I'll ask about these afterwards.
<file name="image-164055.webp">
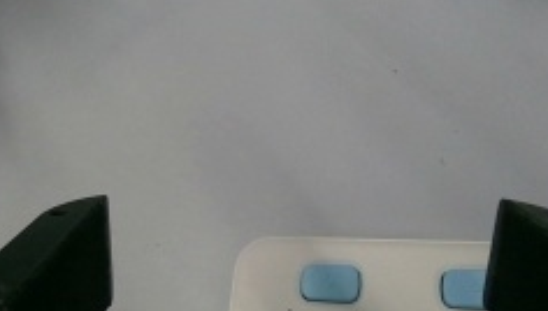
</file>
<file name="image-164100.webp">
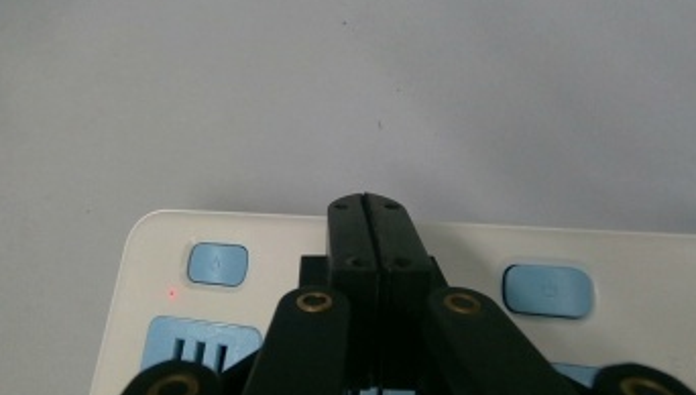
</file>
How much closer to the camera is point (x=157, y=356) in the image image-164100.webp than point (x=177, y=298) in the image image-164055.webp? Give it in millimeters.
80 mm.

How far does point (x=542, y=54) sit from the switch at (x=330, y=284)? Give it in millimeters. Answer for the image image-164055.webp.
135 mm.

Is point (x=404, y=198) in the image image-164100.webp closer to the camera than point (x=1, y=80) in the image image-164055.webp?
Yes.

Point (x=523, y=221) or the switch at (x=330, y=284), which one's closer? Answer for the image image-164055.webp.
Point (x=523, y=221).

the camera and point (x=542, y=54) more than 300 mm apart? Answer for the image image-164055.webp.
No.

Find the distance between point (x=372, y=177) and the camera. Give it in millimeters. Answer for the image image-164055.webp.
203 mm.

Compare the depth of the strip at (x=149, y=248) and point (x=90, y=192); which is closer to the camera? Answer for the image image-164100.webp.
The strip at (x=149, y=248).

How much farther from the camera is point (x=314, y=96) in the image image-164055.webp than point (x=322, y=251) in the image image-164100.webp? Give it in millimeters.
118 mm.

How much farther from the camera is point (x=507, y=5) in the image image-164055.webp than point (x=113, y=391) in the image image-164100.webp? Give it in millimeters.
126 mm.

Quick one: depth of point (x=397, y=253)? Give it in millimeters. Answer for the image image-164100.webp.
78 mm.

